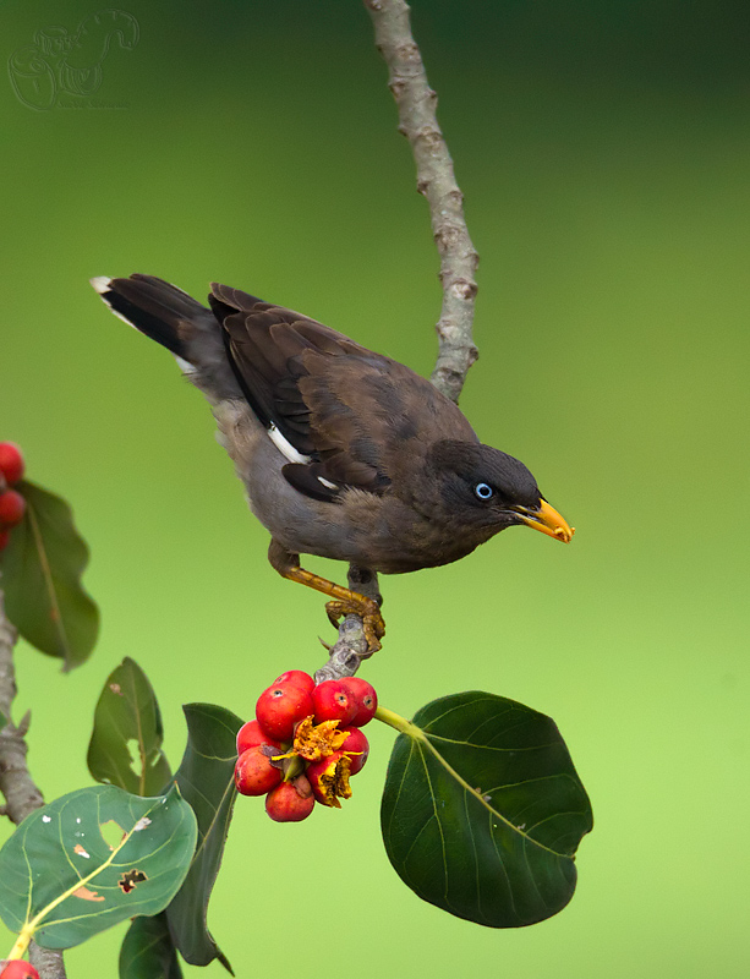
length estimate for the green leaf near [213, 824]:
8.8 cm.
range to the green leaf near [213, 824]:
49.8 cm.
